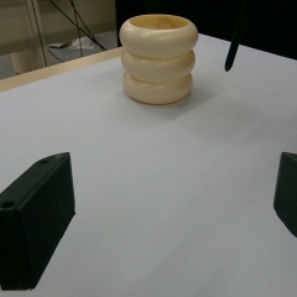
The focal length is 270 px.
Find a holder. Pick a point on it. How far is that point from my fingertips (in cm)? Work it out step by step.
Where the fingertips would meet: pixel (176, 166), depth ≈ 11.4 cm
Holder: pixel (158, 58), depth ≈ 33.2 cm
Ahead = object depth - fingertip depth = 33.2 - 11.4 = 21.8 cm
Right of the fingertips ≈ -0.3 cm
Down from the fingertips ≈ -11.8 cm
Distance = √(ahead² + right² + down²) = √(21.8² + (-0.3)² + (-11.8)²) = 24.8 cm
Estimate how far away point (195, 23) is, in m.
0.95
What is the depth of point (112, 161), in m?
0.28
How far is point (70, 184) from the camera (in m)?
0.10
